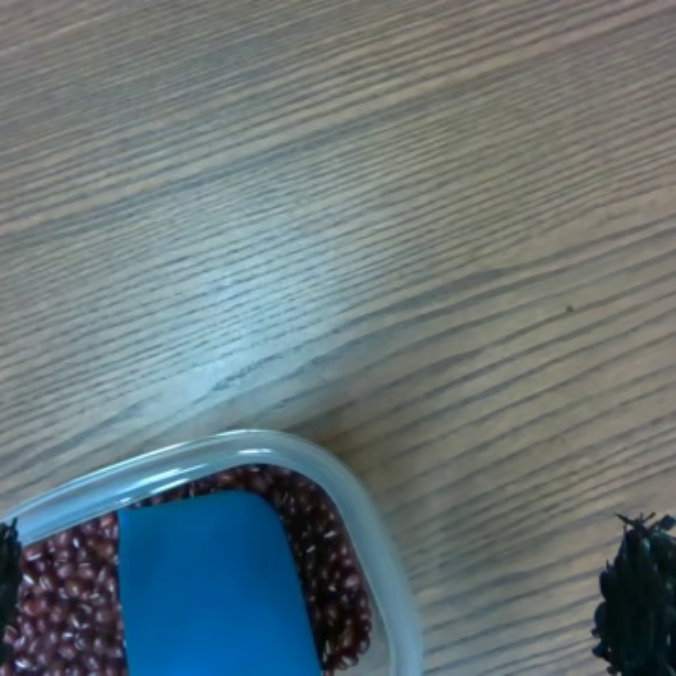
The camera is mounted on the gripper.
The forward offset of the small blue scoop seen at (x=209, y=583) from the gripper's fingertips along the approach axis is 5.1 cm.
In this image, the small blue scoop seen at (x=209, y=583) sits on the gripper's left.
